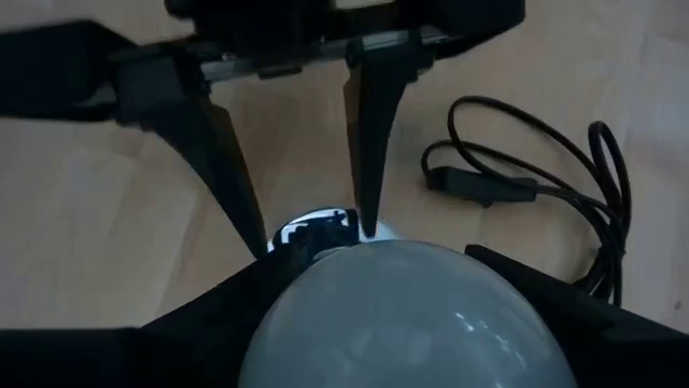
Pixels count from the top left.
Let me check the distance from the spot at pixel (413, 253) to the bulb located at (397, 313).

1.4cm

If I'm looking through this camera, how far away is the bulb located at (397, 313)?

6.1cm

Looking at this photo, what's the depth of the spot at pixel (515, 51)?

23.5cm

